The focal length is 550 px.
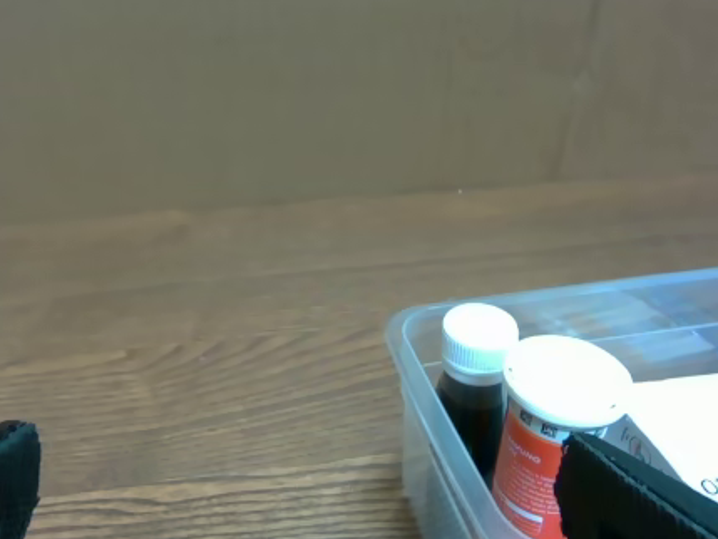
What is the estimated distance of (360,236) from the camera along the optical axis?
1.785 ft

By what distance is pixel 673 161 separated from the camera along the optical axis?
693mm

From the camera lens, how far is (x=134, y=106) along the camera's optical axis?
1.720 ft

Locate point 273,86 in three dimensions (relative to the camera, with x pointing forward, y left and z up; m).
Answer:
(0.544, 0.088, 0.186)

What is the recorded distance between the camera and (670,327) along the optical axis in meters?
0.30

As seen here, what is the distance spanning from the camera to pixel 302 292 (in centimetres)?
45.6

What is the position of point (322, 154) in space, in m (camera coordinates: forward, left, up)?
(0.594, 0.042, 0.126)

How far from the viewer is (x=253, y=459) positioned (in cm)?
30.3

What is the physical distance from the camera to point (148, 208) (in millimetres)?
581

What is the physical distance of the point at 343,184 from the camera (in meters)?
0.62

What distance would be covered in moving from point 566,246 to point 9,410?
478 mm

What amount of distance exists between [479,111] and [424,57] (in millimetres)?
89

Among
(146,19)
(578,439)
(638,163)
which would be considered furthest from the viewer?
(638,163)

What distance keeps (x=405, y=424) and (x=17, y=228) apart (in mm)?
484

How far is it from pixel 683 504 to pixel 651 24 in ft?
2.14

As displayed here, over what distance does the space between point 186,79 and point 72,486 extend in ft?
1.29

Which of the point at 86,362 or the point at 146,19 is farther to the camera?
the point at 146,19

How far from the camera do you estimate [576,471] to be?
0.10 metres

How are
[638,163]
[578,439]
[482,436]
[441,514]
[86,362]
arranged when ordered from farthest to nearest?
[638,163]
[86,362]
[441,514]
[482,436]
[578,439]

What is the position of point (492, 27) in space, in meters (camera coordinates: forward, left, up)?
(0.563, -0.134, 0.245)

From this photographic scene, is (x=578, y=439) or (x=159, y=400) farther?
(x=159, y=400)

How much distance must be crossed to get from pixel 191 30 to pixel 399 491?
442mm
